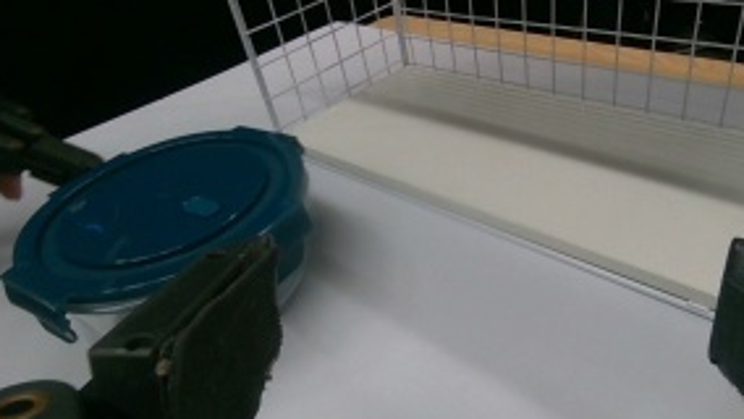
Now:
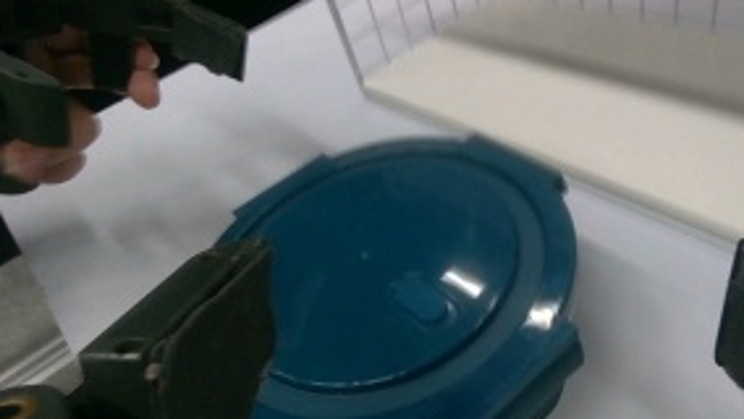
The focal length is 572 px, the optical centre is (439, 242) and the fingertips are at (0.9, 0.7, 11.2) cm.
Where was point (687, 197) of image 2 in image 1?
[559, 228]
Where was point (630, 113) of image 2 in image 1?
[514, 164]
